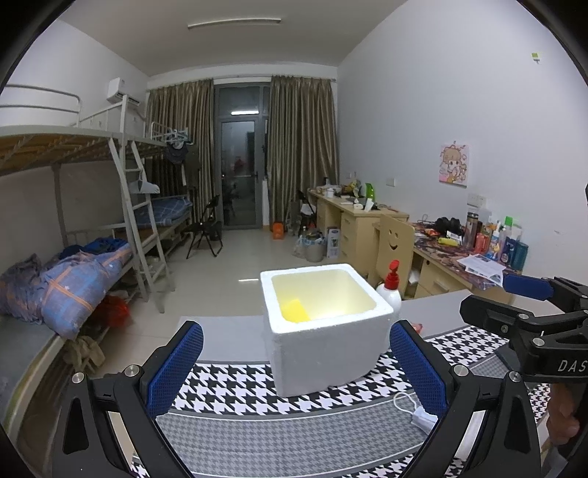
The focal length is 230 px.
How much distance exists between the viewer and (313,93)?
3115 millimetres

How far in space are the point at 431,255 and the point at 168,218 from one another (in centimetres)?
292.2

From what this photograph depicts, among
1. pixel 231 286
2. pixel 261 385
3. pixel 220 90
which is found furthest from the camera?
pixel 220 90

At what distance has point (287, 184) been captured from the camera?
3.602 meters

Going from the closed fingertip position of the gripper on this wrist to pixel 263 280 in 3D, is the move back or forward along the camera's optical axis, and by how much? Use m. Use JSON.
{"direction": "forward", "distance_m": 0.256}

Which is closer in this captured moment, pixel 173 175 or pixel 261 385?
pixel 261 385

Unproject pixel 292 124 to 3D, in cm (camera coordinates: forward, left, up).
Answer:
(326.7, 5.7, 216.1)

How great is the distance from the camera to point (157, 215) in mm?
2674

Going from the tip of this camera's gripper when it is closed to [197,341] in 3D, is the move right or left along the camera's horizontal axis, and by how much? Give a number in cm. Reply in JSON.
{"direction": "left", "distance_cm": 4.9}

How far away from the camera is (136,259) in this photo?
1.580 meters

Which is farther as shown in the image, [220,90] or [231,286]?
[220,90]

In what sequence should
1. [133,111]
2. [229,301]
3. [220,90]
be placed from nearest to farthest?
[229,301] → [133,111] → [220,90]

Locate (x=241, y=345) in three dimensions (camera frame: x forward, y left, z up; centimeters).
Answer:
(44.7, 11.4, -18.9)

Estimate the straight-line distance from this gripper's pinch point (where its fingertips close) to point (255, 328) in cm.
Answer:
40.2

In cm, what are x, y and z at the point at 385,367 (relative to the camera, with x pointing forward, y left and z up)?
(38.2, -17.7, -22.0)

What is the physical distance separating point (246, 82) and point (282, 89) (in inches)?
24.63

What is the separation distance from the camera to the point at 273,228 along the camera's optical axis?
3445 millimetres

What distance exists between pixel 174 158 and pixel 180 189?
1115 mm

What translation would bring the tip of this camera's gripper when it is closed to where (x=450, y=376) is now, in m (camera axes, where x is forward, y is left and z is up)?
(-0.068, -0.059, -0.011)

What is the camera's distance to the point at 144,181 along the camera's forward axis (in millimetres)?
1538

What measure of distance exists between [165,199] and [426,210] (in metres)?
3.504

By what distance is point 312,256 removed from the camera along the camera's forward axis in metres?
2.671

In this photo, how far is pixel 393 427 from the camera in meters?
0.257

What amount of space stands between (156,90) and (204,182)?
6.825 ft

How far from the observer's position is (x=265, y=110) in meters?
3.258

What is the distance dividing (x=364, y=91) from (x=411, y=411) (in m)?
3.264

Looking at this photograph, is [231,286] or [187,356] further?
[231,286]
